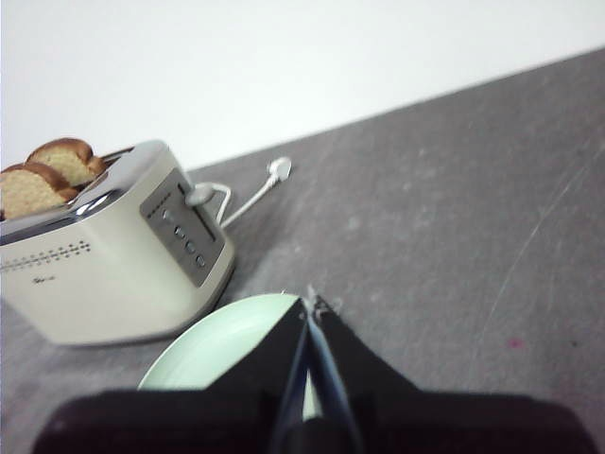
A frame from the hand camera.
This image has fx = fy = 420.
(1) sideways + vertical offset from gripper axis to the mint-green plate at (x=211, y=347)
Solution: Move the gripper 95 mm left and 188 mm down.
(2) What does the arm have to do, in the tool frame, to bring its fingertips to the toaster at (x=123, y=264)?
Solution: The hand-frame displacement from the fingertips to the toaster at (x=123, y=264) is 173 mm left, 105 mm down and 244 mm forward.
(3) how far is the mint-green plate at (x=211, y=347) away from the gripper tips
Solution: 311 mm from the fingertips.
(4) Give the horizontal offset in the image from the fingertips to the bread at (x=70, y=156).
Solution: Estimate: 250 mm left.
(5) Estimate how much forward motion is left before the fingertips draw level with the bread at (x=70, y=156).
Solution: About 330 mm, forward only.
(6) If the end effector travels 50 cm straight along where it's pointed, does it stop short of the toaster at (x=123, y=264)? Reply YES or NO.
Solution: NO
